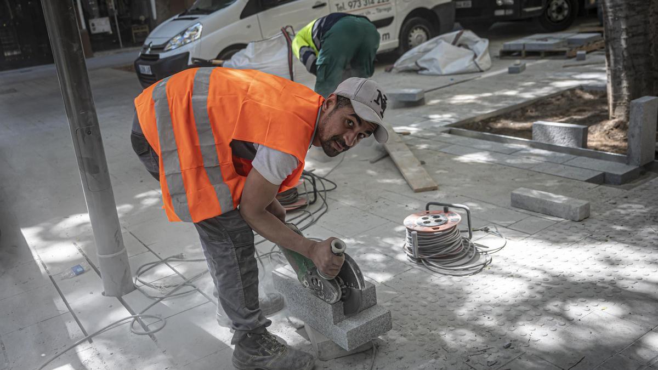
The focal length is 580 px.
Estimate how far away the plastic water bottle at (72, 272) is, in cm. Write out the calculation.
Edge pixels: (60, 278), (87, 266)
Physical size ~ 22.0 cm
Size in the image = sqrt((87 - 60)**2 + (278 - 266)**2) = 30 px
Distance from the camera = focal length * physical size / size in the image = 580 * 22.0 / 30 = 425.3 cm
